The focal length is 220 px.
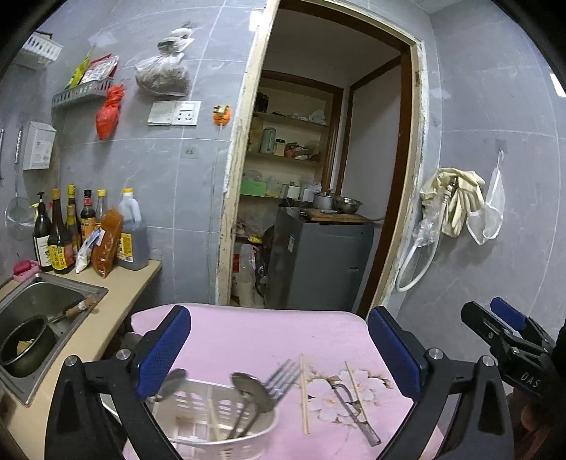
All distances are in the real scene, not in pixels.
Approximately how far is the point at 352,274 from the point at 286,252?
0.438 meters

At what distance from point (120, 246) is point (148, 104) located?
1.562 ft

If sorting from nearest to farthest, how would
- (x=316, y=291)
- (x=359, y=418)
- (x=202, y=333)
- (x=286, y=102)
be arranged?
(x=359, y=418) < (x=202, y=333) < (x=316, y=291) < (x=286, y=102)

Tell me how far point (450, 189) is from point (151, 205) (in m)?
1.061

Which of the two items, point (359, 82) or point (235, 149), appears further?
point (359, 82)

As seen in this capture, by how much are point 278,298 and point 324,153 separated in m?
1.385

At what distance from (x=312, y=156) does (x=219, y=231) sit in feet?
5.135

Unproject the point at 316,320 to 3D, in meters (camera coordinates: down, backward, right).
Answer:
(0.180, -0.508, 0.089)

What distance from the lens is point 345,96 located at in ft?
5.401

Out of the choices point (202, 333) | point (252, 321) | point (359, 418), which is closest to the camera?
point (359, 418)

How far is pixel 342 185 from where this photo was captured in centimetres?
180.1

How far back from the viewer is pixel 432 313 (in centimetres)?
72.8

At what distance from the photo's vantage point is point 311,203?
1.745 meters

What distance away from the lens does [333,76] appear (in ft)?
5.159

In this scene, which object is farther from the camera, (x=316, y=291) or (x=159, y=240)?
(x=316, y=291)

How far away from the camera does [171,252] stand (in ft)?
2.258

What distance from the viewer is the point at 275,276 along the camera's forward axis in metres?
1.541

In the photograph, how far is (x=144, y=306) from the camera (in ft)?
2.386

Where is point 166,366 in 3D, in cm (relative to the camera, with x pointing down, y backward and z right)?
(5.3, -7.7, -5.0)

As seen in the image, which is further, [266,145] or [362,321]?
[266,145]

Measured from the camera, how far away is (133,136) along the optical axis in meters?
0.535

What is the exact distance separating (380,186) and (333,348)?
113.2cm

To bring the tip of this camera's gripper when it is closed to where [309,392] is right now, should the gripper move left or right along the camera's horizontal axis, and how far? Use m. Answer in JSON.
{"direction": "right", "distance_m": 0.053}

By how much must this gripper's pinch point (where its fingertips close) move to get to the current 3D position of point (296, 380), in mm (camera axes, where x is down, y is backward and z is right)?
(211, -216, 32)

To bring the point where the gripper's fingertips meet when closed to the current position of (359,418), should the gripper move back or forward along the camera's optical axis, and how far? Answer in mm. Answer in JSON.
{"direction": "forward", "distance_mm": 130}

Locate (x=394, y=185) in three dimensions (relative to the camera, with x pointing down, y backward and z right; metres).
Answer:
(-0.279, -0.872, 0.526)

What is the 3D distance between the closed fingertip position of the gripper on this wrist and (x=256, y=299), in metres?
1.757
